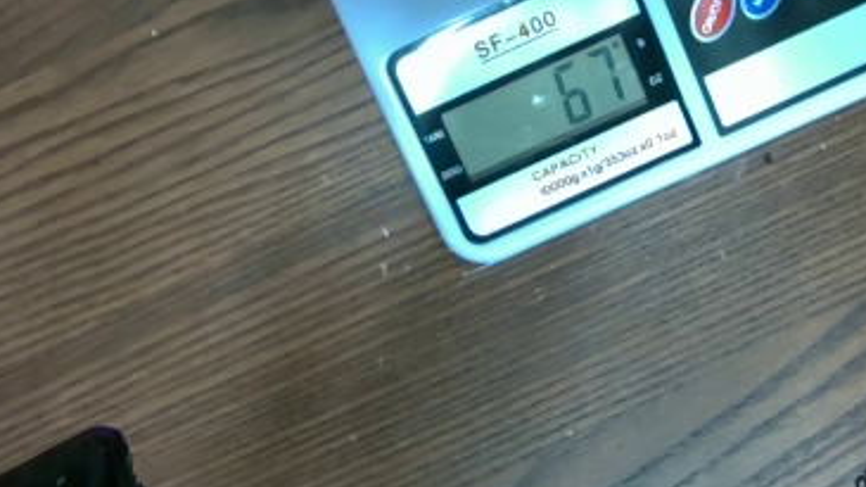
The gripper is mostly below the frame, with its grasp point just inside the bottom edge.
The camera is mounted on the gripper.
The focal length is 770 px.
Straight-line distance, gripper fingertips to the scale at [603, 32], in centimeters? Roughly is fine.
13
